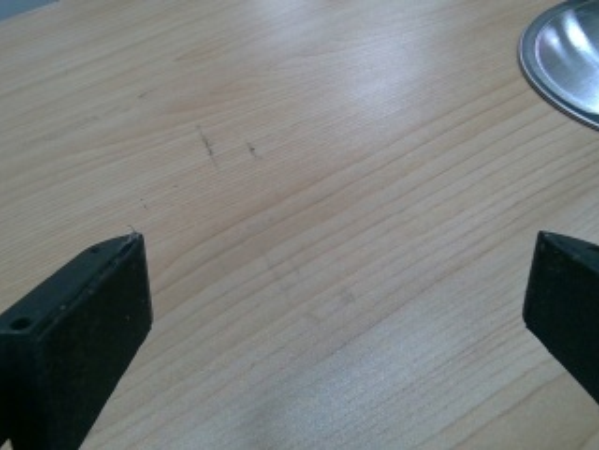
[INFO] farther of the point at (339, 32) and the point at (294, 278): the point at (339, 32)
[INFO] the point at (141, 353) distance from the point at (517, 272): 6.1 inches
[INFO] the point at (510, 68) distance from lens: 9.3 inches
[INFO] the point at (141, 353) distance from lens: 6.5 inches
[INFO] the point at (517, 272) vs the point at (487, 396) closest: the point at (487, 396)
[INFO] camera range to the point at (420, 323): 6.2 inches
